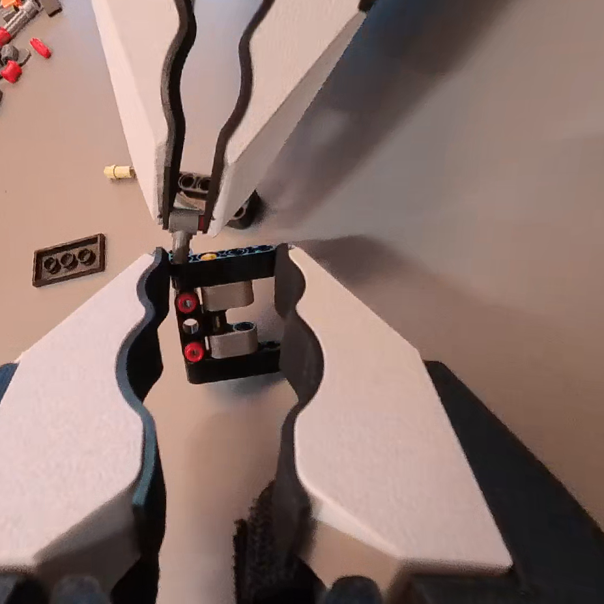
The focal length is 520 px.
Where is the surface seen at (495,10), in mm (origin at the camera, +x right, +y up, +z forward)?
(66, 103, 202)

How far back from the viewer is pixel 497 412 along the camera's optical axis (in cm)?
15.4

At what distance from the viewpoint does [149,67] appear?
0.388ft

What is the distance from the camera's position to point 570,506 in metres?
0.075

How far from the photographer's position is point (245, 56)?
0.123 meters

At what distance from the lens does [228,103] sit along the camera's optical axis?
0.697ft

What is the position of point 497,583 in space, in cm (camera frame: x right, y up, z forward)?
(2.2, -3.3, 6.4)

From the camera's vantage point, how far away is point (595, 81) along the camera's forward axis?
7.24 inches

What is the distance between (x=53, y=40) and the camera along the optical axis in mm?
252

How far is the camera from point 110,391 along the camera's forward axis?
0.082 m

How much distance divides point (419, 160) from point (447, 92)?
0.092ft

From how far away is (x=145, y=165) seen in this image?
0.130 meters

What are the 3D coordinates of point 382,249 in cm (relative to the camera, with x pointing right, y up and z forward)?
(2.4, 1.7, 17.7)
